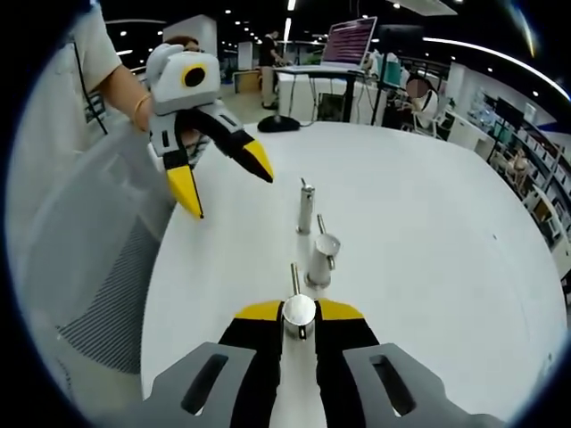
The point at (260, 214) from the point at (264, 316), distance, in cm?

17.5 centimetres

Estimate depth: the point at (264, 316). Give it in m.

Somewhere near 0.084 metres.

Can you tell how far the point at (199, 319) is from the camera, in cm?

14.8 centimetres from the camera.

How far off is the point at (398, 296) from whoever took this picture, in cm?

About 17.0 centimetres from the camera.

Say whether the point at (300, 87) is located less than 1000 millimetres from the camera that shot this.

no

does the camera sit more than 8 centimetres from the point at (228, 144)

yes

